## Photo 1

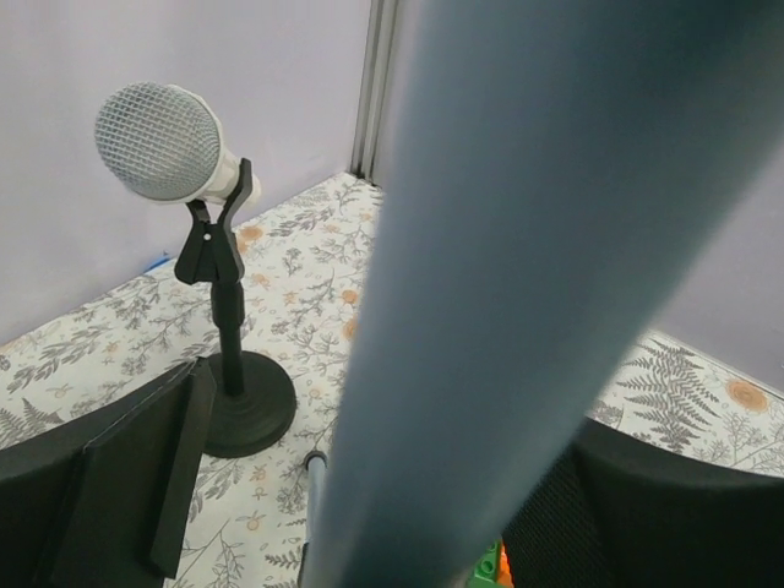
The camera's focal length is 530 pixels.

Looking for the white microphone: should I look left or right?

Left

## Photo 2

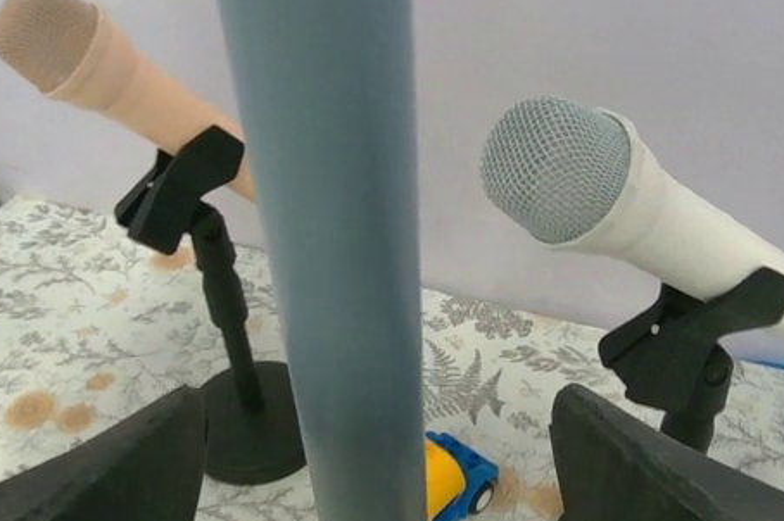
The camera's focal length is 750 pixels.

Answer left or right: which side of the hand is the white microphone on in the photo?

Right

